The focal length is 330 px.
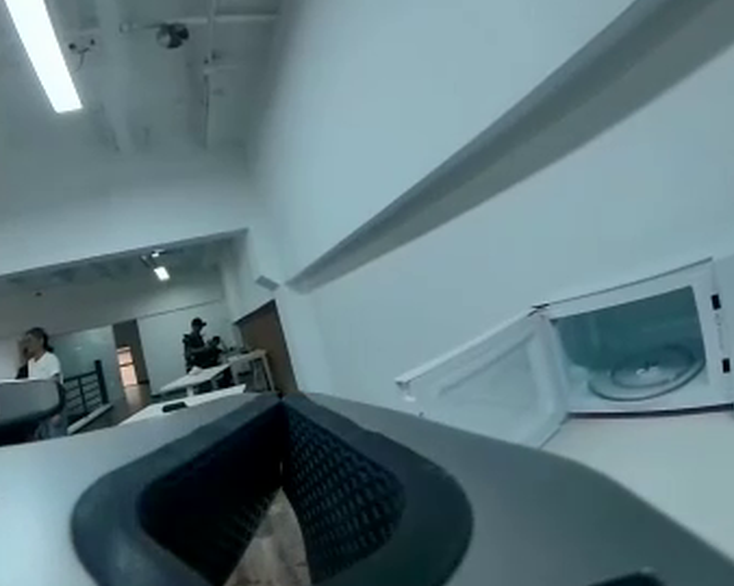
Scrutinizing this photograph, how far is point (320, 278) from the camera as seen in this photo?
2765 mm

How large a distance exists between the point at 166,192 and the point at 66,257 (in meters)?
1.21

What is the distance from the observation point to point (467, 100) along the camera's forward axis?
0.89m

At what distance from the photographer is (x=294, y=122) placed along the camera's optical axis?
1.97 m

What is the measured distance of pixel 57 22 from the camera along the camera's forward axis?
0.81 m

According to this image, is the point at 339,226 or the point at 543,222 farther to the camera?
the point at 339,226

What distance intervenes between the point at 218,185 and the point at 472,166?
2.79 m

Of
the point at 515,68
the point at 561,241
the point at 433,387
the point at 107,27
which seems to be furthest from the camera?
the point at 107,27

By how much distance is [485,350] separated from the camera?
593mm

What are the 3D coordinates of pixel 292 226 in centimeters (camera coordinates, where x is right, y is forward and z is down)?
(-59.3, 254.2, -52.7)

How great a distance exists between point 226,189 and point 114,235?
125.6 cm

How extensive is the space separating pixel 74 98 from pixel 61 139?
4.914 ft

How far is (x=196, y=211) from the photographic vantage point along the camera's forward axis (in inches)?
114.64

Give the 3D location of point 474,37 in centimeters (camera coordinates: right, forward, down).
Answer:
(34.5, 77.3, -70.1)

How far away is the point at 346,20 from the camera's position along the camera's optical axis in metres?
1.17

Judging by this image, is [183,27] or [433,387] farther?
[183,27]

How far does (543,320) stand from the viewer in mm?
674
